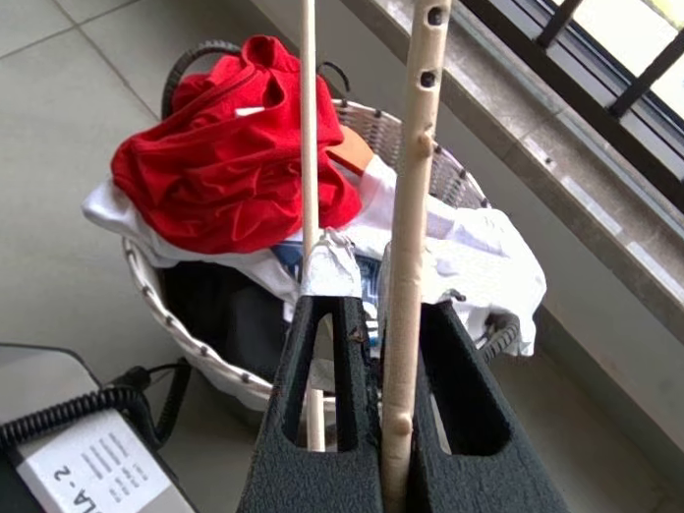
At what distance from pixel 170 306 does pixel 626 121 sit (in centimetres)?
58.5

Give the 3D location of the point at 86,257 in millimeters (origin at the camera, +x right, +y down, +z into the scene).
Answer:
(-372, 2, 917)

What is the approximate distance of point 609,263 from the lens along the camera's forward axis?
2.655 ft

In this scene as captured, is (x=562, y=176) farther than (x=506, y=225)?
Yes

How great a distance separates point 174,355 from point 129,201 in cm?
35.5

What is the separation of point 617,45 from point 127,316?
736 millimetres

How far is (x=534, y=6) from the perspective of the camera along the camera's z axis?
84.8 cm

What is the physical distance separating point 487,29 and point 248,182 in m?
0.493

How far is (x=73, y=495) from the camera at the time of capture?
21.69 inches

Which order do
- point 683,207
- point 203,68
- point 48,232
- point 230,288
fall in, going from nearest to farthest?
point 230,288 < point 683,207 < point 48,232 < point 203,68

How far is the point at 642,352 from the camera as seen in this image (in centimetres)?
85.8

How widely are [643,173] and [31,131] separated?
0.884 m

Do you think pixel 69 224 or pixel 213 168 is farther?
pixel 69 224

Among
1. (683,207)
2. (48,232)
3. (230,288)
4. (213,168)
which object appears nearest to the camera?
(213,168)

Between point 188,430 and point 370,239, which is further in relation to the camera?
point 188,430

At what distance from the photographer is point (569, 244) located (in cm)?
84.9

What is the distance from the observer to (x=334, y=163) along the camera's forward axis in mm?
677

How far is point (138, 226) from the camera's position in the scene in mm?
584

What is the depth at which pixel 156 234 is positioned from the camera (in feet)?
1.964

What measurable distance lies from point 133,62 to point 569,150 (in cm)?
72.6

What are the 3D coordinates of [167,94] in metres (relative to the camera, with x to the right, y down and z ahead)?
(-0.174, -0.161, 0.637)

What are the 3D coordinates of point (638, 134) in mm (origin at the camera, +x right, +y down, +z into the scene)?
(357, -147, 791)

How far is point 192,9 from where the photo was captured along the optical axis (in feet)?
3.851
